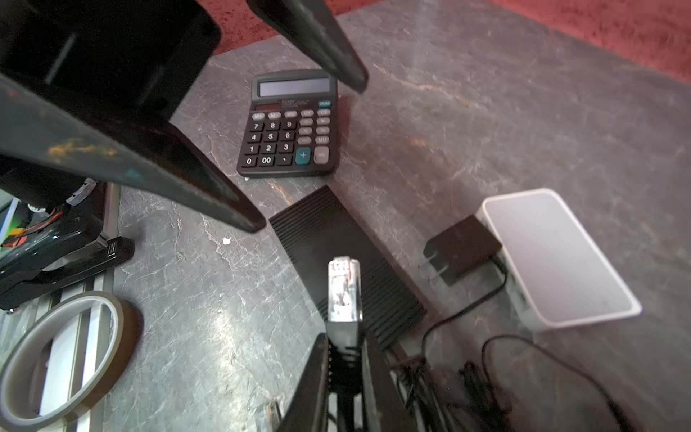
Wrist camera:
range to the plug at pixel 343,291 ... 92 mm
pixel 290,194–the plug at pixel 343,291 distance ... 198 mm
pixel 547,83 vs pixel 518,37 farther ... pixel 518,37
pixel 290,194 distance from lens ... 276 mm
